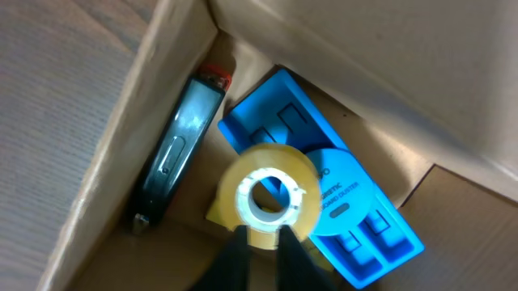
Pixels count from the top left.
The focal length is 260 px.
A gripper closing on the tape roll needs an opening of about 2.0 in.
Relative to the camera, the tape roll sits at a depth of 4.9 in.
